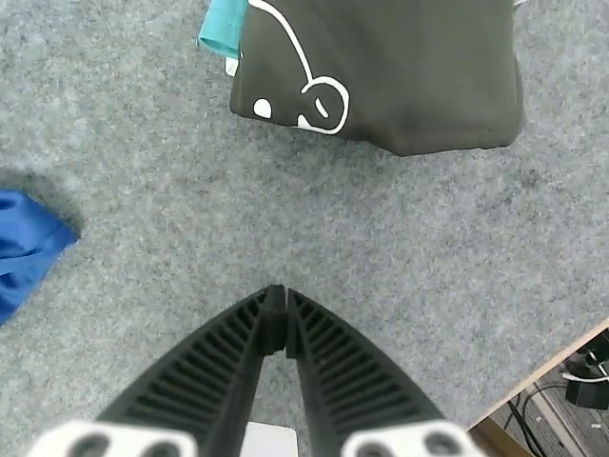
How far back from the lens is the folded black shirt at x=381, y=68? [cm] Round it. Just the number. 21
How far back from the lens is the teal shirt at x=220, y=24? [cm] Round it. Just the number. 23
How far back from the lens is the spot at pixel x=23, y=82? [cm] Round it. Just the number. 25
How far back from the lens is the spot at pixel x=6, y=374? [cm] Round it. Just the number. 25
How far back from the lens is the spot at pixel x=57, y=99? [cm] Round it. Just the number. 25
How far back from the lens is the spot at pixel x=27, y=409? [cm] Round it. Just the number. 25
